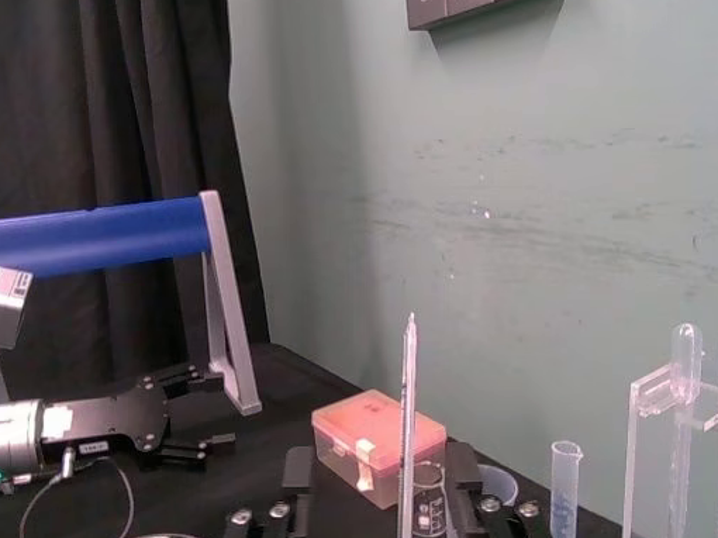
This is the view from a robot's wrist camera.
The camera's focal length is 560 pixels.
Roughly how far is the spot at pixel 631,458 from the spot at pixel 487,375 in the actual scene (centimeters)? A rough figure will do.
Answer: 63 centimeters
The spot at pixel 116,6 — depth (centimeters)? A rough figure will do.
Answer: 104 centimeters
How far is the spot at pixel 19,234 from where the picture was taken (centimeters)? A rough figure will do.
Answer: 59 centimeters
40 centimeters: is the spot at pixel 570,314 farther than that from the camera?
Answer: yes
